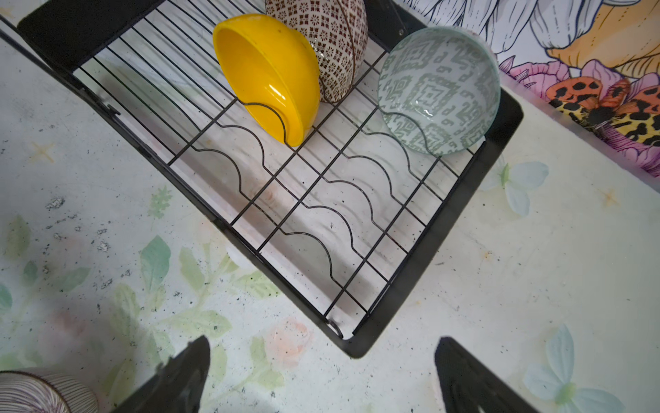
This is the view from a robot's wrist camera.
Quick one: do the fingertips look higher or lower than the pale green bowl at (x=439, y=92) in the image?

The fingertips are lower in the image.

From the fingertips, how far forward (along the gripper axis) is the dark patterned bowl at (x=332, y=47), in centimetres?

I'd say 18.9 cm.

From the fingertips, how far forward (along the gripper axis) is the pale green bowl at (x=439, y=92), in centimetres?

I'd say 23.2 cm.

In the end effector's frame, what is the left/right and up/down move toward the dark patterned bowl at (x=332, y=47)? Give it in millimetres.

It's 11 mm to the right and 123 mm up in the gripper's frame.

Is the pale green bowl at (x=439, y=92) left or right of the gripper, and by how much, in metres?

It's 0.136 m to the right.

